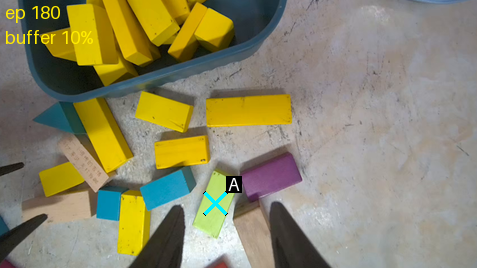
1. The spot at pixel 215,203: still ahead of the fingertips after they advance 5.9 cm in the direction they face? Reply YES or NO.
YES.
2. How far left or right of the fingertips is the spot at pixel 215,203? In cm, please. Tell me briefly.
Close to 1 cm to the left.
